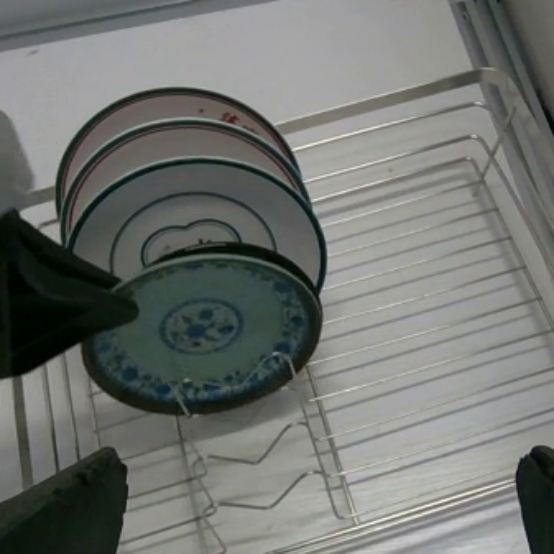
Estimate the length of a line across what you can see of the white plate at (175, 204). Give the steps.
Real size: about 15.3 cm
Opposite edges: (81, 214), (317, 226)
Apparent size = sqrt((317 - 81)^2 + (226 - 214)^2) = 236 px
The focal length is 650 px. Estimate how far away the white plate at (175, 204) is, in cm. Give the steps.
Distance = focal length * real size / apparent size = 650 * 15.3 / 236 = 42.1 cm
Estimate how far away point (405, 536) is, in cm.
46.9
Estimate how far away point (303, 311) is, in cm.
42.5
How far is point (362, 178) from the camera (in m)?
0.590
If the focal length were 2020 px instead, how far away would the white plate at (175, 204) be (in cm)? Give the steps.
Distance = focal length * real size / apparent size = 2020 * 15.3 / 236 = 131.0 cm
